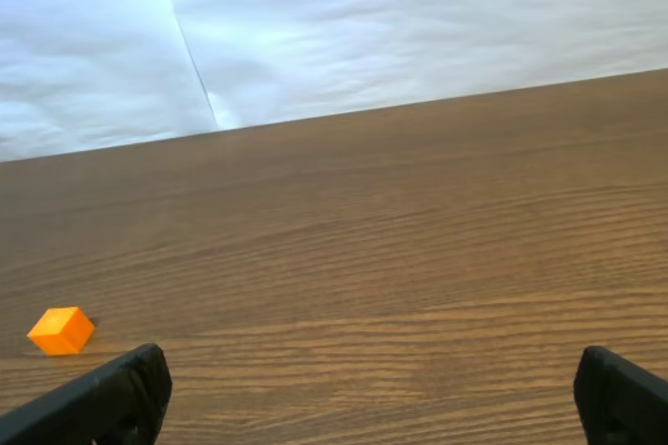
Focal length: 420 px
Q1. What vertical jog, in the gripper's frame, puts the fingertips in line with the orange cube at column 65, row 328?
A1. down 13.8 cm

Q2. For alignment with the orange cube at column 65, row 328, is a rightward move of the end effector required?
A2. no

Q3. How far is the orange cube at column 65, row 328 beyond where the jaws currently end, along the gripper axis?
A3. ~16.9 cm

